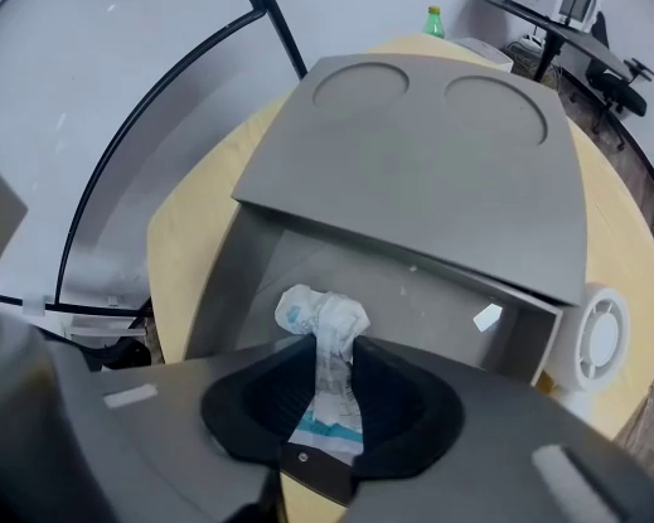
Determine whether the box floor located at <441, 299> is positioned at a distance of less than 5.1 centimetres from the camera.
No
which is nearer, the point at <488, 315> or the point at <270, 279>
The point at <488, 315>
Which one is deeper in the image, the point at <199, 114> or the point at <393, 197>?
The point at <199, 114>
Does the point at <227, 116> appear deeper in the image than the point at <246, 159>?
Yes
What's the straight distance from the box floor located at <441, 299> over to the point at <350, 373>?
7.7 centimetres
